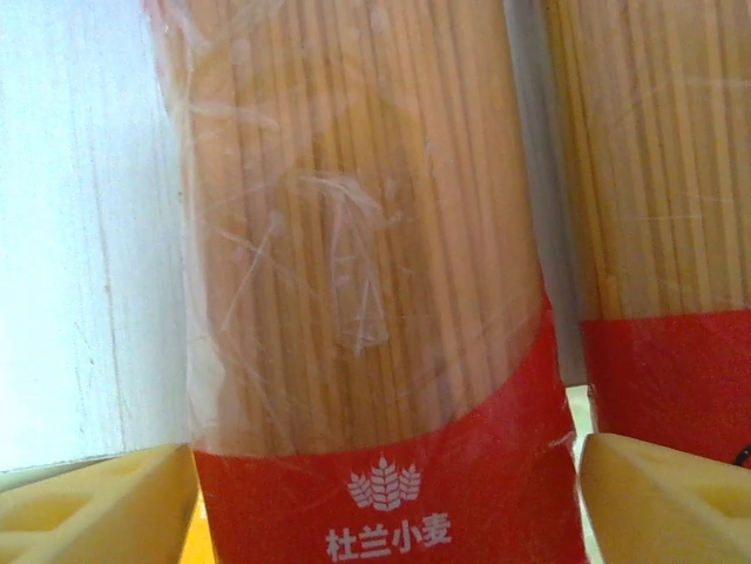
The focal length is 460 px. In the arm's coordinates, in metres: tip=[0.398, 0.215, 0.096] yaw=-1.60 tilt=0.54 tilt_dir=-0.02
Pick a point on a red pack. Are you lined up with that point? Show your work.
Red pack: at (364, 272)
Where the gripper would land: (387, 462)
Gap right in the picture ≈ -0.003 m
Gap up in the picture ≈ 0.036 m
Picture right, in the arm's axes = (cos(yaw), sin(yaw)) = (cos(-1.60), sin(-1.60)) = (-0.029, -1.000)
Picture up, in the arm's axes = (-sin(yaw), cos(yaw)) = (1.000, -0.029)
Move = gap right × picture right + gap up × picture up = -0.003 × (-0.029, -1.000) + 0.036 × (1.000, -0.029) = (0.036, 0.002) m
Goal = tip + move = (0.398, 0.215) + (0.036, 0.002) = (0.434, 0.217) m
Length of the move = √(0.036² + 0.002²) = 0.036 m
Lined up (within 0.02 m)? 0.036 ≥ 0.02, so no
